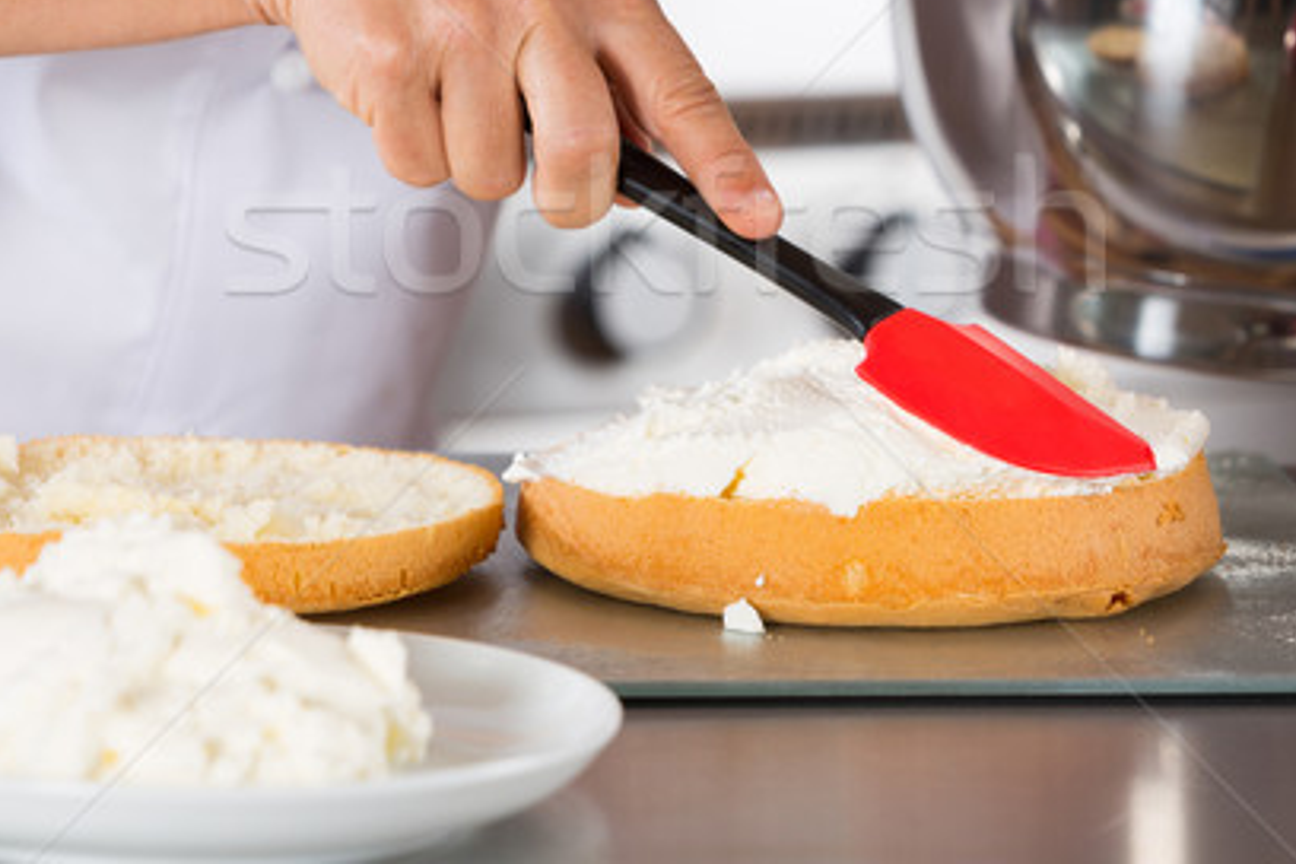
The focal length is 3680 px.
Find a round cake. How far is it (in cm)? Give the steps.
Position in the image: (862, 509)
Opposite edges: (506, 478), (1218, 522)
Span in the image = √((1218 − 506)² + (522 − 478)²) = 713 px
Physical span ≈ 23.0 cm
Depth = focal length × physical span / span in the image = 3680 × 23.0 / 713 = 118.7 cm
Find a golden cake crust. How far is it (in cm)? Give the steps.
Position in the image: (881, 554)
Opposite edges: (525, 547), (1224, 547)
Span in the image = 1224 − 525 = 699 px
Physical span ≈ 22.5 cm
Depth = focal length × physical span / span in the image = 3680 × 22.5 / 699 = 118.5 cm
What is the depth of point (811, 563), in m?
1.173
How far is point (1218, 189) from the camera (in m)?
1.328
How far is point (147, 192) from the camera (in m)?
1.507
